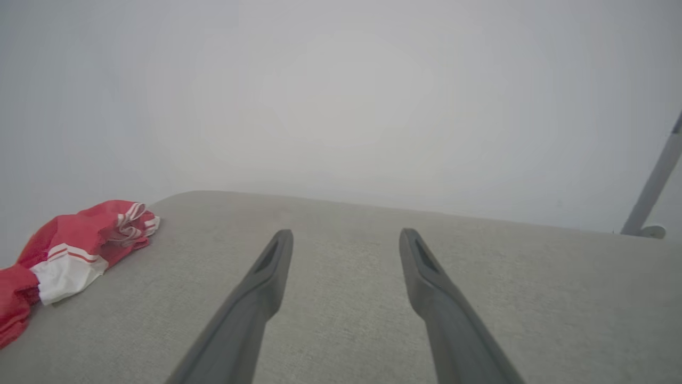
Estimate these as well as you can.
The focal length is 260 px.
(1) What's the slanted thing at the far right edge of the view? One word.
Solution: pole
(2) Is it the case that pixel (390,281) is closer to the camera than pixel (586,170)?
Solution: Yep.
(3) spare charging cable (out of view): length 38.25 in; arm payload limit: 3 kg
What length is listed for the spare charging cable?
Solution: 38.25 in
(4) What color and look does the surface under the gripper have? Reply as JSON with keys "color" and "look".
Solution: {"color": "grey", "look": "plain"}
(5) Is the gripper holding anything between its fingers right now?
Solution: No, there's nothing between the fingers.
(6) Depth to pixel (591,84), please.
Solution: About 40.0 cm.
(7) Compute the depth of the garment at (80,246) in camera coordinates.
Solution: About 36.5 cm.
(8) distance camera pixel (184,182)
Solution: About 84.5 cm.
